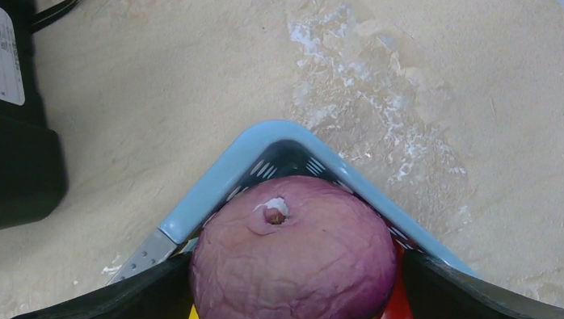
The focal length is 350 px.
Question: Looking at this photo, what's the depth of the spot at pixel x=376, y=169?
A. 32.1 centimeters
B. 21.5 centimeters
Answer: B

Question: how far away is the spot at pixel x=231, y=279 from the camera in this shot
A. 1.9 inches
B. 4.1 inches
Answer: B

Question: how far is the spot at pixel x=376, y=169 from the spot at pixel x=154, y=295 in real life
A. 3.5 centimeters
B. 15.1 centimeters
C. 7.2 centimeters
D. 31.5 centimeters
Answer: B

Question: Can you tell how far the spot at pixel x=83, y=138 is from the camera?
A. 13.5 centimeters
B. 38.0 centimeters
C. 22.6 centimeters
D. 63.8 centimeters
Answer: C

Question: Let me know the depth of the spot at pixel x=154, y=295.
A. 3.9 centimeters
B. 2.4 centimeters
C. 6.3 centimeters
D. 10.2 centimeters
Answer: D

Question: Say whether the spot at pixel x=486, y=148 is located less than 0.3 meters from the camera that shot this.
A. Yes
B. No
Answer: A

